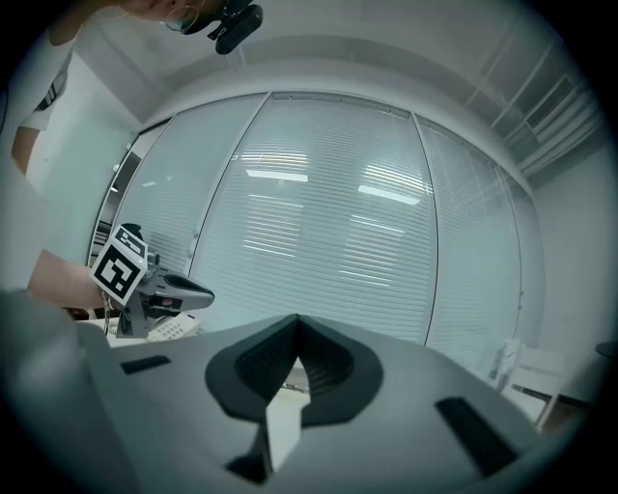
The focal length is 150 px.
Query: Give me the range from the camera to point (225, 295).
Result: Estimated at 55.0cm.
Query: Quick sanity check: point (369, 228) more than 45cm out from the camera? (Y/N)
Result: Y
Query: Okay, point (272, 112) versus point (284, 260): which one's closer to the camera?
Result: Point (284, 260) is closer.
Query: Which one is closer to the lens, point (422, 165) or point (261, 112), in this image?
Result: The closer one is point (422, 165).
Query: Straight-line distance, point (261, 112) to point (394, 123)?
Result: It comes to 91.0cm.
Query: Is point (394, 123) more distant from the camera than 170cm? (Y/N)
Result: N
